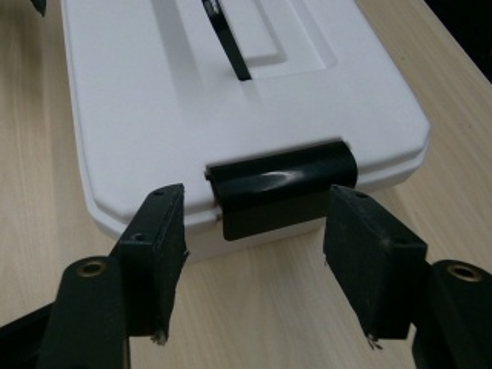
Input: From the image, estimate how long the black latch really is.
Output: 6.7 cm
Input: Looking at this photo, what's the depth of the black latch?
Output: 15.1 cm
